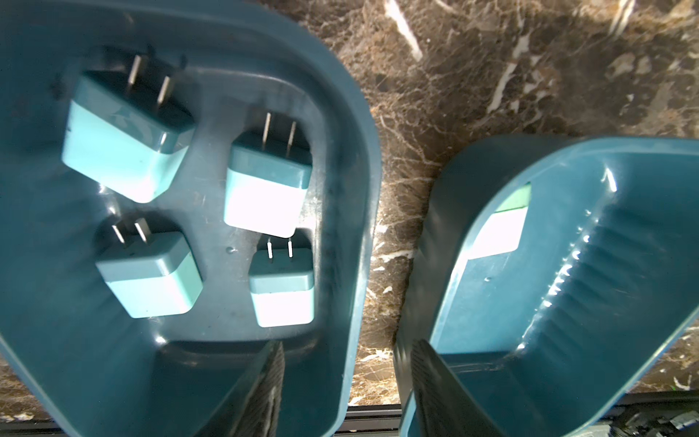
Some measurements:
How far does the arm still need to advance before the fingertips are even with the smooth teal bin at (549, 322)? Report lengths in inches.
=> 3.8 in
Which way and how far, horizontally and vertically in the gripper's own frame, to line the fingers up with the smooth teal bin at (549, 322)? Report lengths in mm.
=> 189 mm right / 97 mm down
